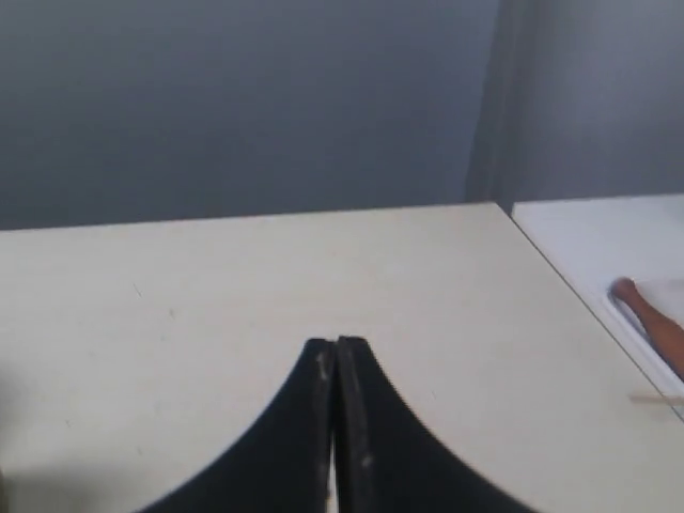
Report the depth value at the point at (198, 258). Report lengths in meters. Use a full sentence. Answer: Relative to the camera, the point at (198, 258) sits at a depth of 0.628 m.
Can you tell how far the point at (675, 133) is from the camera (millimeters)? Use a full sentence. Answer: The point at (675, 133) lies at roughly 889 mm from the camera.
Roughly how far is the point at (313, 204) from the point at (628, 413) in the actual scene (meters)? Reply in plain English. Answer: Straight-line distance, the point at (313, 204) to the point at (628, 413): 0.653 m.
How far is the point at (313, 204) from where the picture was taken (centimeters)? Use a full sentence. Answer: The point at (313, 204) has a depth from the camera of 100.1 cm.
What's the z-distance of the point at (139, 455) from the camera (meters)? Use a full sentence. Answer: Seen from the camera, the point at (139, 455) lies at a depth of 0.411 m.
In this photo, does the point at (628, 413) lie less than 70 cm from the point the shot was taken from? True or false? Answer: true
